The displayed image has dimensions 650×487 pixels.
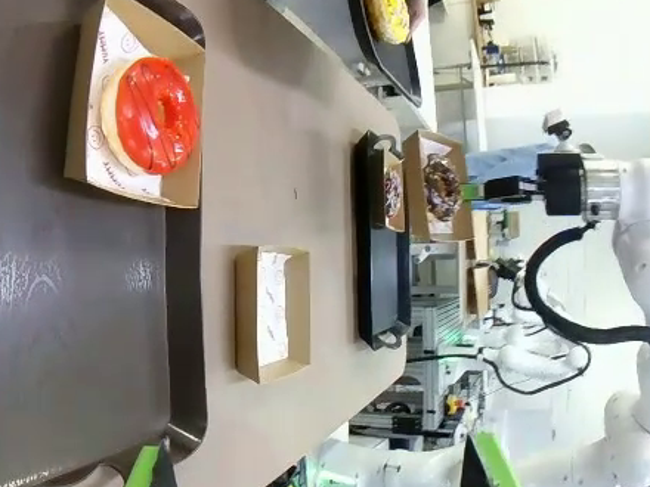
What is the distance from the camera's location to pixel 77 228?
35.0 centimetres

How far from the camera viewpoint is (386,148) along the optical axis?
967 millimetres

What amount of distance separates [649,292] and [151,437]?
1.968ft

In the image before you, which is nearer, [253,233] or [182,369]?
[182,369]

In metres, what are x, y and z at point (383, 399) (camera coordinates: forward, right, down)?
(2.721, 0.307, 0.817)

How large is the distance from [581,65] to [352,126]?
431.1cm

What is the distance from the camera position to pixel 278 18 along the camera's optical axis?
0.67 meters

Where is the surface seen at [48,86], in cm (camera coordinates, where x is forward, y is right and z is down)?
(32.4, -19.0, -11.0)

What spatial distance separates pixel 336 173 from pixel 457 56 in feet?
14.04

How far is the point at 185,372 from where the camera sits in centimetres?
43.7

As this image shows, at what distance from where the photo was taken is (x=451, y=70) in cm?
433.0

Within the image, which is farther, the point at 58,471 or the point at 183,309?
the point at 183,309

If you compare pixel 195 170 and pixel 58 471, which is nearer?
pixel 58 471

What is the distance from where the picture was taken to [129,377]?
390 millimetres

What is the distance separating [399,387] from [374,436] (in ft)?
0.94

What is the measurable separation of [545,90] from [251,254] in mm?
4328

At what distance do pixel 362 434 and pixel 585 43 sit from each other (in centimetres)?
393.8

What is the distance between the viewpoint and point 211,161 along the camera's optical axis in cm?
51.8

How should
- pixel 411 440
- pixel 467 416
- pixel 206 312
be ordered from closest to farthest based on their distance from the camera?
pixel 206 312, pixel 411 440, pixel 467 416

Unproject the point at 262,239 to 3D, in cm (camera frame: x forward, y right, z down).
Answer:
(60.8, -7.2, -0.5)

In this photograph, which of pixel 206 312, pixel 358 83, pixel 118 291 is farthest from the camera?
pixel 358 83

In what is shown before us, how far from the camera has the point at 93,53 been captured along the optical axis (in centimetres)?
32.1

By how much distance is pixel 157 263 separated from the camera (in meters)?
0.43
